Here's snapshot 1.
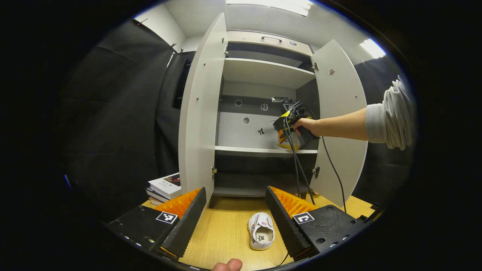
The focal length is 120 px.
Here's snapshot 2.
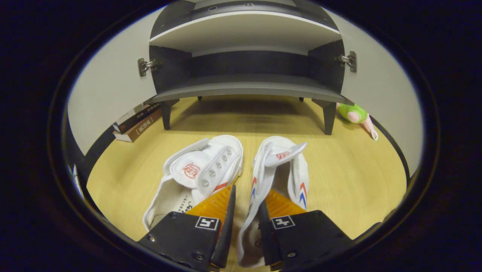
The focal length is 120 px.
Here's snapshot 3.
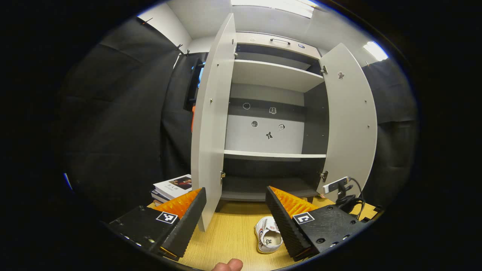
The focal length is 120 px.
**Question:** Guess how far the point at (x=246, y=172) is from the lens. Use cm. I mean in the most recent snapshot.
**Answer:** About 65.7 cm from the camera.

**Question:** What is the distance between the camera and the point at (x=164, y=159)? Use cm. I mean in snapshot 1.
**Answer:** Its depth is about 78.3 cm.

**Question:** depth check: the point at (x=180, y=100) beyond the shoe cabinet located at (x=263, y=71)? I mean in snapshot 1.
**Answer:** no

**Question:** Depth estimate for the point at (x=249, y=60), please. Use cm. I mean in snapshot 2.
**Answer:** It's about 37.1 cm away.

